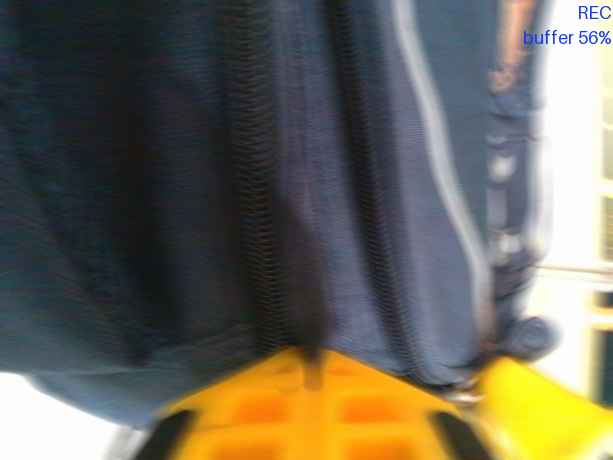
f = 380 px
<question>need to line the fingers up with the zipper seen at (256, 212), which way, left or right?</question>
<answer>Left.</answer>
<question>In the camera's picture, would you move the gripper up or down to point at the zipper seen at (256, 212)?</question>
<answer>Up.</answer>
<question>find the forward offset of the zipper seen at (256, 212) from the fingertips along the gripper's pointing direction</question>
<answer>0.010m.</answer>
